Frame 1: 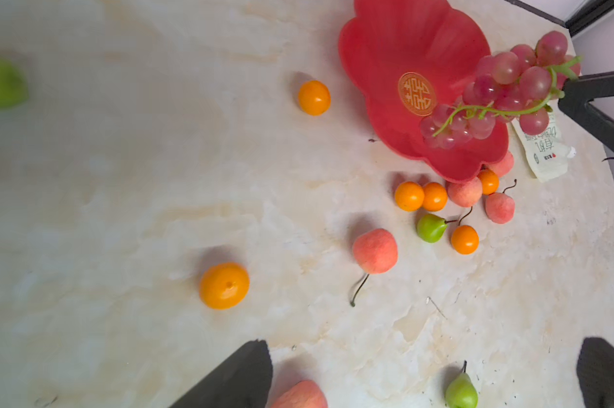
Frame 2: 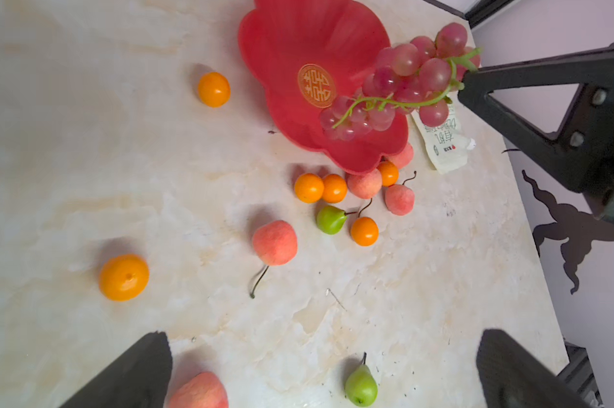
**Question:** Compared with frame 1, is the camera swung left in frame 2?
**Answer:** no

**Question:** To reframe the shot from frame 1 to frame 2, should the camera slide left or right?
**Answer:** right

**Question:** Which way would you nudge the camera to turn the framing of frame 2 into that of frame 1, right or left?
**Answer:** left

